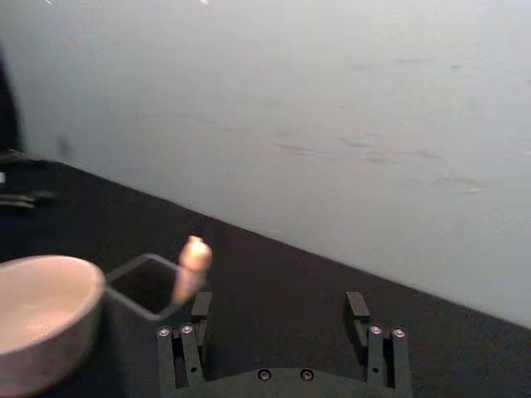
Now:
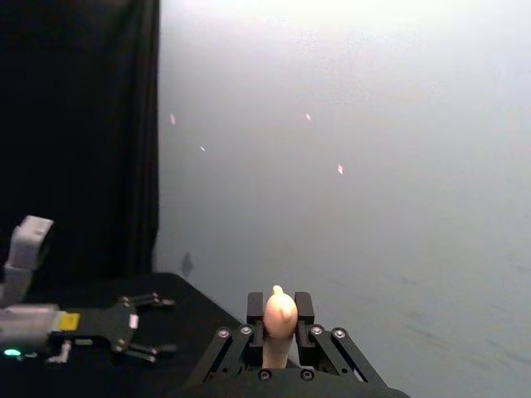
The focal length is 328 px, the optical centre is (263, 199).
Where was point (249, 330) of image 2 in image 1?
on the gripper
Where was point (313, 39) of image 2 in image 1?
out of view
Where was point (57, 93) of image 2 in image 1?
out of view
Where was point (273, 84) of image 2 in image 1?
out of view
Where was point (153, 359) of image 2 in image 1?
[27, 205]
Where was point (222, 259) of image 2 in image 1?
[102, 131]
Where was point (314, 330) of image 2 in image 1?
on the gripper
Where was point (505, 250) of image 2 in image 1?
[347, 53]
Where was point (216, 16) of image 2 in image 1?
out of view
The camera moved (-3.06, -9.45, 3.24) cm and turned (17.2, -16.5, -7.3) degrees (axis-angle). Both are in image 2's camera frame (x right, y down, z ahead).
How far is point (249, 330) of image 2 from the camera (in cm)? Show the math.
Same point in image 1: it moves with the camera, so can't triangulate
Depth by eye ~ 13.9 cm
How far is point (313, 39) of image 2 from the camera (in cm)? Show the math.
Same point in image 1: out of view, so can't triangulate
Depth by eye ~ 54.3 cm
